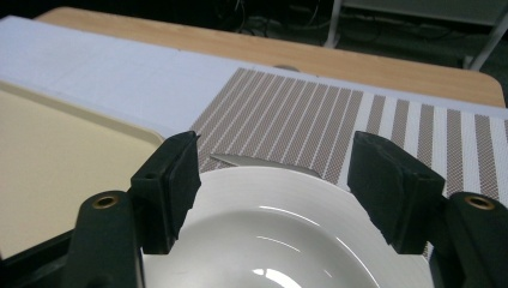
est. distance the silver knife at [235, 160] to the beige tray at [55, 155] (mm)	178
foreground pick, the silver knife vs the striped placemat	silver knife
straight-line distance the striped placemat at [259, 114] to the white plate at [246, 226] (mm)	129
